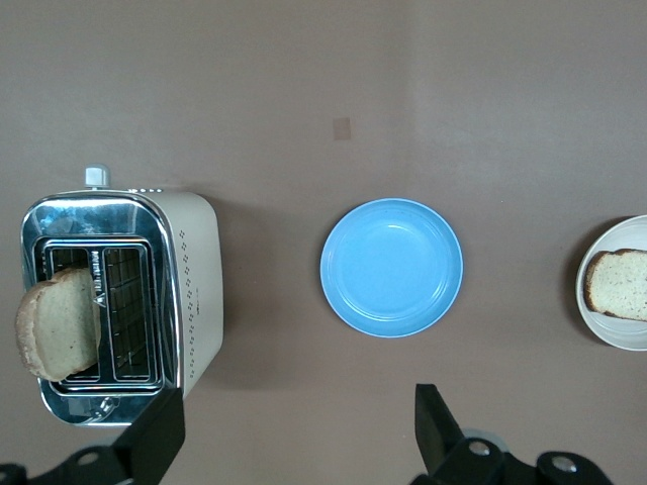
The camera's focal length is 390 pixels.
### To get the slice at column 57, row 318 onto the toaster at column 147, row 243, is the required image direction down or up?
Up.

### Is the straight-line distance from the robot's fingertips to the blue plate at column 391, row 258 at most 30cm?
No.

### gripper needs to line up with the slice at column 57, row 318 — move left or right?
Left.

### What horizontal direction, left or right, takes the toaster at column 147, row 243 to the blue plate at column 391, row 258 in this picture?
Right.

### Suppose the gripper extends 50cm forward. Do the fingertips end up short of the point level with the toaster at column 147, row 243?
No.

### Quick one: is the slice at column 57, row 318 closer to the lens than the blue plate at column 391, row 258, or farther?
Closer.

